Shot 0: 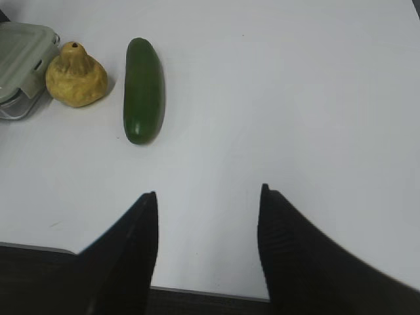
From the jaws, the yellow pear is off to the left as seen in the photo.
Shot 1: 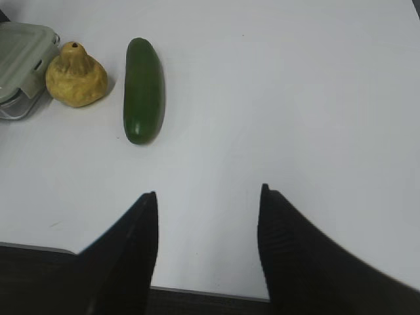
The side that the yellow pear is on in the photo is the left.
